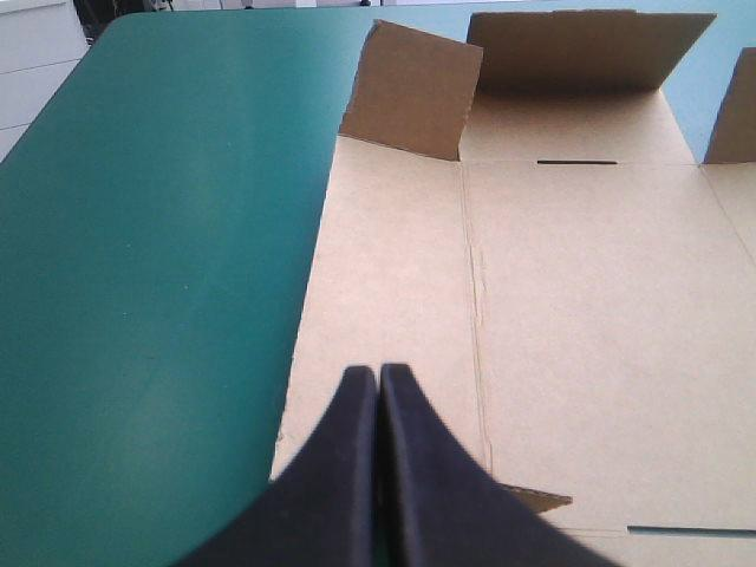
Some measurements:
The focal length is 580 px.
The box located at (528, 241) sits 38.6 cm from the camera.
The off-center distance of the box located at (528, 241) from the gripper centerline is 10.3 cm right.
